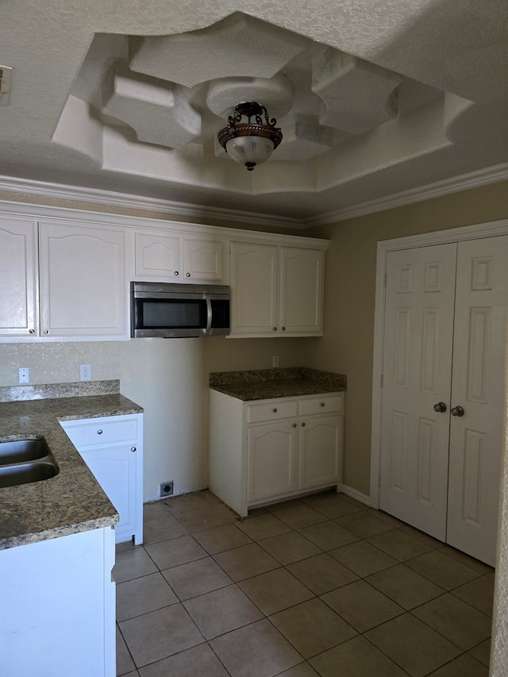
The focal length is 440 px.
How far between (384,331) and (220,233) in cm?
148

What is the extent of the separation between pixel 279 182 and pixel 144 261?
1.11 metres

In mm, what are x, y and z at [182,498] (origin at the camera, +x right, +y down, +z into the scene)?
(-593, 1324, 3617)

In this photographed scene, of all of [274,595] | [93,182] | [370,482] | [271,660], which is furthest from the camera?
[370,482]

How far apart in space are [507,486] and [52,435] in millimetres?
2103

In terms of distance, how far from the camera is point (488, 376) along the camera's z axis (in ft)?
8.91

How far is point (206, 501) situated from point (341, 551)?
118 centimetres

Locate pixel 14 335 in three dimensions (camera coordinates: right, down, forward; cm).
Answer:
(-148, -2, 271)

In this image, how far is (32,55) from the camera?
4.91 ft

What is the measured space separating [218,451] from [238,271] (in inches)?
58.4

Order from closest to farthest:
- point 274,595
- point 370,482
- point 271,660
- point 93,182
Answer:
point 271,660 → point 274,595 → point 93,182 → point 370,482

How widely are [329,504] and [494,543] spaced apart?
125 centimetres

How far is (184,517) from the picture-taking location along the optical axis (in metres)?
3.31

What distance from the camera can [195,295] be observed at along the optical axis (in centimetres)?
327

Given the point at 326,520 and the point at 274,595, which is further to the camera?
the point at 326,520

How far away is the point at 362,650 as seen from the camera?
6.73 ft

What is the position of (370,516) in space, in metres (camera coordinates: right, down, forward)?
(0.90, 1.38, 3.40)

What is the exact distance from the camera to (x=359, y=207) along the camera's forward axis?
352 centimetres

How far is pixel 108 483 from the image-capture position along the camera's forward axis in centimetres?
279

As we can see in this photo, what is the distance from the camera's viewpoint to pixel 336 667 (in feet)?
6.39

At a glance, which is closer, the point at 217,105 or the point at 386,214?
the point at 217,105

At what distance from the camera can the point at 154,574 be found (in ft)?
8.55

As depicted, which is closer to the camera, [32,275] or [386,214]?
[32,275]
